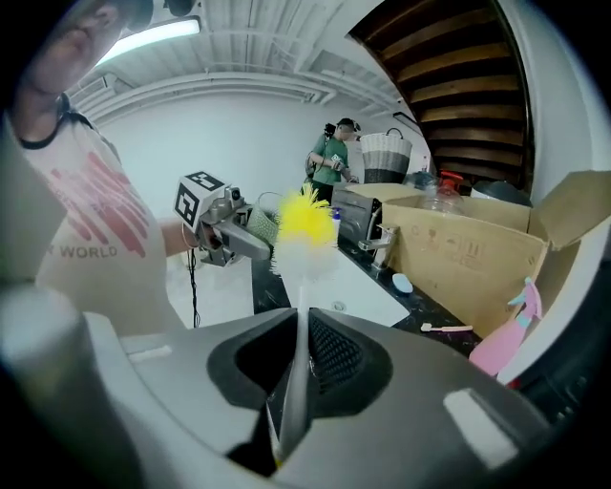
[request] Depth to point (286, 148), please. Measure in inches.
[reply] 84.4 in
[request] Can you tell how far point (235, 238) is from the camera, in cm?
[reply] 18.1 cm
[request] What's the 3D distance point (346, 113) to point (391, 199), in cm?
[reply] 266.0 cm
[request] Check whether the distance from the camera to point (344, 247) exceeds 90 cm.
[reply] No
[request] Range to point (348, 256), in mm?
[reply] 599 mm
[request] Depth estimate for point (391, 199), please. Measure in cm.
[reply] 56.6 cm
